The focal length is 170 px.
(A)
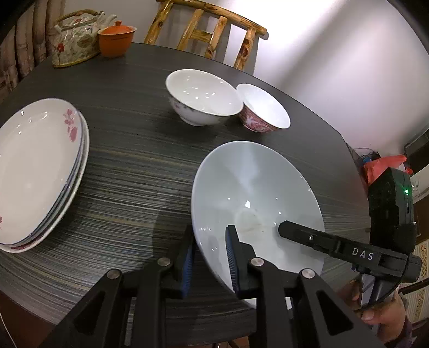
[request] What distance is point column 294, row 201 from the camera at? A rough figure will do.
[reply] Somewhere near 18 cm.
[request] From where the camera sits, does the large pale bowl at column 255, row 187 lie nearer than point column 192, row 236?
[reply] No.
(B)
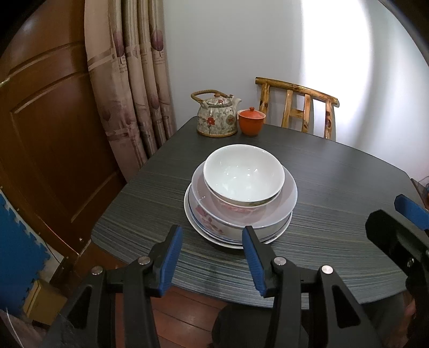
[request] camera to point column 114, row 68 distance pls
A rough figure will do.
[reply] About 47 cm from the camera.
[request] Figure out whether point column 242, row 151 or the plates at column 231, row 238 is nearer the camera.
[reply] The plates at column 231, row 238, I think.
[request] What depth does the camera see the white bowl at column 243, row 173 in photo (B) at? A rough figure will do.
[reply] It's about 24 cm away.
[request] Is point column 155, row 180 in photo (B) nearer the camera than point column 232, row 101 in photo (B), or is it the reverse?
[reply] Should be point column 155, row 180 in photo (B).
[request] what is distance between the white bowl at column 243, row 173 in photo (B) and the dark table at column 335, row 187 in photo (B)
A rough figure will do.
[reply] Roughly 28 cm.
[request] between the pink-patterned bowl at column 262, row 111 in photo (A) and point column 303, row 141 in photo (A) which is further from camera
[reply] Point column 303, row 141 in photo (A), I'd say.
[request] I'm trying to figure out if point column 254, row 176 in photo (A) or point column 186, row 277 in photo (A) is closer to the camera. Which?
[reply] Should be point column 186, row 277 in photo (A).
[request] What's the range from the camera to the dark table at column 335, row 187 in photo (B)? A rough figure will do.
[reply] Maybe 33 cm.
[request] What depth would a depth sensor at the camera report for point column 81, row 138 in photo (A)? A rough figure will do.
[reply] Roughly 12 cm from the viewpoint.
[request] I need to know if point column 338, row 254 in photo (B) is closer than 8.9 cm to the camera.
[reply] No.
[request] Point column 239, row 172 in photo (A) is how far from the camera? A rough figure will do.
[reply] Maybe 18 cm.
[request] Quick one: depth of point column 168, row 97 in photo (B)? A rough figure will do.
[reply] Maybe 83 cm.
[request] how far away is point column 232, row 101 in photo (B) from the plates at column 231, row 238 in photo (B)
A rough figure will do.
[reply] Roughly 44 cm in a straight line.
